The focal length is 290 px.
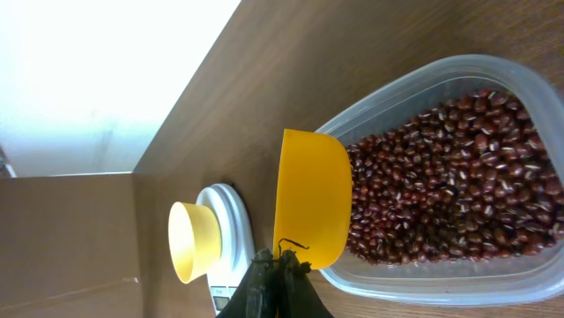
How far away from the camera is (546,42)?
0.164 meters

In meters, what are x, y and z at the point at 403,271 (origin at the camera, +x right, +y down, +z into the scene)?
(0.081, 0.074, 0.186)

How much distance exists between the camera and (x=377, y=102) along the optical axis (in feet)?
0.567

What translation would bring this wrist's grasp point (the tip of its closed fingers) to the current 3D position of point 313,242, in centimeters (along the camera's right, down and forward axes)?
(1.3, -0.4, 1.1)

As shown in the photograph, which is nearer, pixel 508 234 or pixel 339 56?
pixel 508 234

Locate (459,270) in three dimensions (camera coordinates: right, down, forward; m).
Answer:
(0.102, 0.063, 0.160)

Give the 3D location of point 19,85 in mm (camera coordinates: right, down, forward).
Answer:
(-494, -139, 539)

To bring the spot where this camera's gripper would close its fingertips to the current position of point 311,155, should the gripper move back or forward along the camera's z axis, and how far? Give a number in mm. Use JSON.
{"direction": "forward", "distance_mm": 20}

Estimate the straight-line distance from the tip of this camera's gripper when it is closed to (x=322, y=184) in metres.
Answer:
0.034

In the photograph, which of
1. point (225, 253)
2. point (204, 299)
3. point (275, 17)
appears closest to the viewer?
point (275, 17)

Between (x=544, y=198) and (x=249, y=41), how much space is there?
1.275 ft

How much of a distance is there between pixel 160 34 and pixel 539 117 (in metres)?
0.516

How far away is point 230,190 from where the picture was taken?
17.43 inches

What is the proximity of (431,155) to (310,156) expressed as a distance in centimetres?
10.6

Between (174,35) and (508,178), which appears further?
(174,35)

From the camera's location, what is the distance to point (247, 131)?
1.418 ft

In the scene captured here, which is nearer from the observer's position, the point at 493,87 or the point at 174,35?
the point at 493,87

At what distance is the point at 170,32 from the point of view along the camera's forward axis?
481mm

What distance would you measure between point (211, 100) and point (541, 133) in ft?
1.612

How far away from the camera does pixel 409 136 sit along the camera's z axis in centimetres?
18.7

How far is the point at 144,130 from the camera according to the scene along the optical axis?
32.51 inches

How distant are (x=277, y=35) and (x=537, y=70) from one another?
0.909 ft

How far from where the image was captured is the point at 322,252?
107mm

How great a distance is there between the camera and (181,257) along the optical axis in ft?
1.512

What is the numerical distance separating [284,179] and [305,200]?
0.011 m

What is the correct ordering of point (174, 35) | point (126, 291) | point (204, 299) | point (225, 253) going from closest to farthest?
point (225, 253)
point (174, 35)
point (204, 299)
point (126, 291)

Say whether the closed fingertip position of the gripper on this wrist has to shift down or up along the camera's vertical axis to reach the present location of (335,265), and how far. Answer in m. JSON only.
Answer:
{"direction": "down", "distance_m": 0.042}
